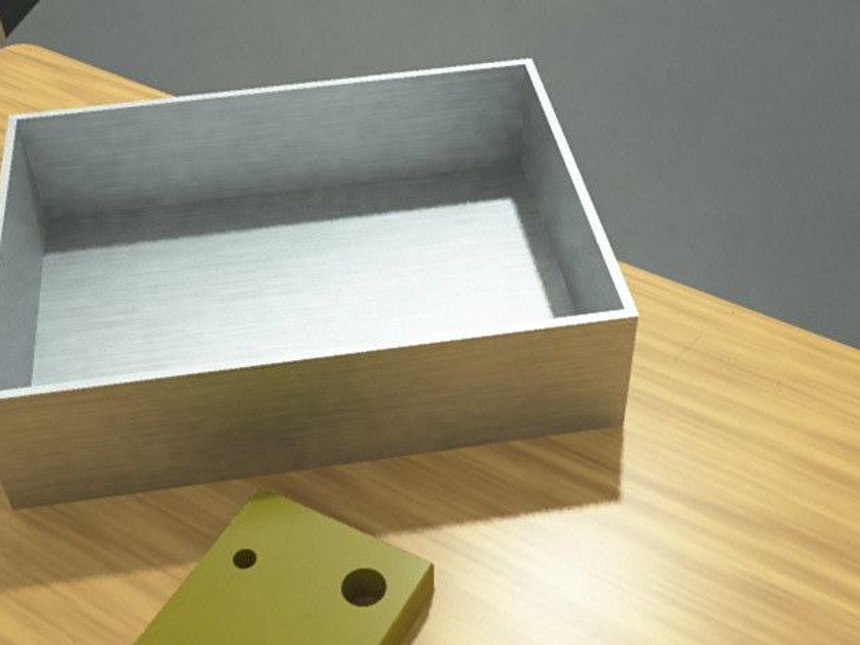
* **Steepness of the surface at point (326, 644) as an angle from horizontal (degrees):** 0
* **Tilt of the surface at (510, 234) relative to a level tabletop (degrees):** 0
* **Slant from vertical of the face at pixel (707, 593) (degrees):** 90
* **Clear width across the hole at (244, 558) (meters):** 0.007
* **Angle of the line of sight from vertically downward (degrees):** 46
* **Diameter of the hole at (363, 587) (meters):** 0.013
